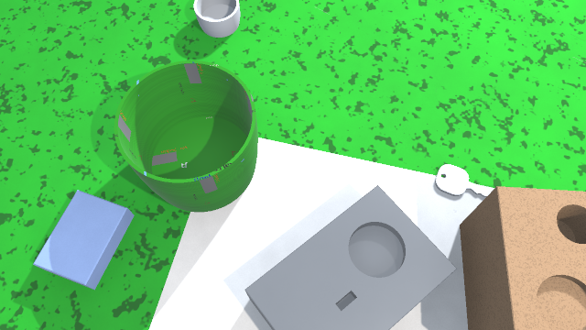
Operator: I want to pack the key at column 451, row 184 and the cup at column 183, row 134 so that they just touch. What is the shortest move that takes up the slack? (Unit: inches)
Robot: ~6in
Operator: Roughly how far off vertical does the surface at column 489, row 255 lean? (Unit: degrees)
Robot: ~0°
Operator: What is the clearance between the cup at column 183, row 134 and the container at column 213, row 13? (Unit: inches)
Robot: ~3in
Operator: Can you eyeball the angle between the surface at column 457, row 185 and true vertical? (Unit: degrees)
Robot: ~90°
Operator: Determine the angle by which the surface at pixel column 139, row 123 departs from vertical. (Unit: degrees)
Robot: ~3°
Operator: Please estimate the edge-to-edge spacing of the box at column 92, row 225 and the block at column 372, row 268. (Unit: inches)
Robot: ~4in
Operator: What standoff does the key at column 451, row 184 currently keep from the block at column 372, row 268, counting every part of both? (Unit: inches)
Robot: ~2in
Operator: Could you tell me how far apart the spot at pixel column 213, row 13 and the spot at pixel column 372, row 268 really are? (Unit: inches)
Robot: ~11in
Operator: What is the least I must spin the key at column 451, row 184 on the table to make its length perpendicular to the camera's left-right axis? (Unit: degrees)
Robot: ~65°
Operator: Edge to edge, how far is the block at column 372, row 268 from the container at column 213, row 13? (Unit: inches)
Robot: ~8in
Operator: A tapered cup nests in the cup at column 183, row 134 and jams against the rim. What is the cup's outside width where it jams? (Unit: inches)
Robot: ~4in
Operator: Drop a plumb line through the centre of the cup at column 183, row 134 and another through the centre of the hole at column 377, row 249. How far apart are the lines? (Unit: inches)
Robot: ~6in
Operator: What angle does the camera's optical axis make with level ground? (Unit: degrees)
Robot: ~65°
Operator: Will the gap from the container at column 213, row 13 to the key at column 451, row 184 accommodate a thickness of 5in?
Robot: yes
